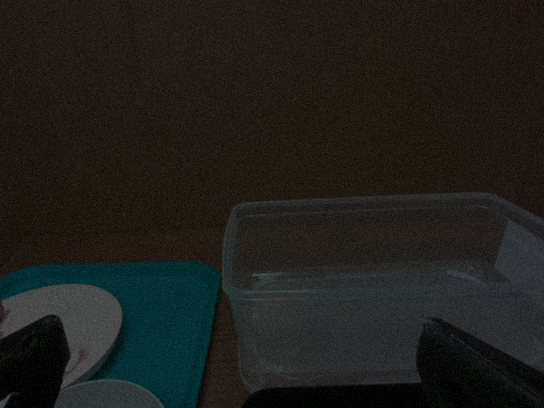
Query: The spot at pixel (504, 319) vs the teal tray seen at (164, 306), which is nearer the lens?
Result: The spot at pixel (504, 319) is closest.
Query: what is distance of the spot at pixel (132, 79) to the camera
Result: 543 millimeters, roughly.
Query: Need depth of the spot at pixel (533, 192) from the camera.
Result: 655 millimeters, roughly.
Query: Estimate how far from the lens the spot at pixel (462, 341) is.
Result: It's about 81 millimeters away.
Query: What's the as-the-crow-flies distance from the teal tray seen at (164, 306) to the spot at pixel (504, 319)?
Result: Around 338 millimeters.
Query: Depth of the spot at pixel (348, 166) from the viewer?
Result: I'd estimate 617 millimeters.
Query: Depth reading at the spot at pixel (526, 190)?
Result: About 653 millimeters from the camera.
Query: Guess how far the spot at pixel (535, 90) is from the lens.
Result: That's 590 millimeters.
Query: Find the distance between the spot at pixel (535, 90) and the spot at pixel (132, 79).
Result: Best guess: 615 millimeters.
